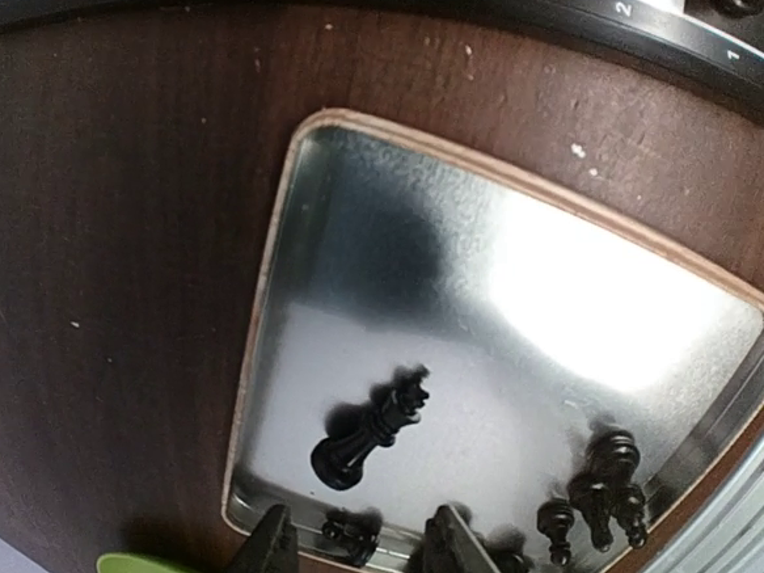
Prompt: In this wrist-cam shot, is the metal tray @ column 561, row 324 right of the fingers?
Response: Yes

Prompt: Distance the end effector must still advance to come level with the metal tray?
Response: Roughly 1.8 inches

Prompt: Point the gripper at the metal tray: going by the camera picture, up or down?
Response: Up

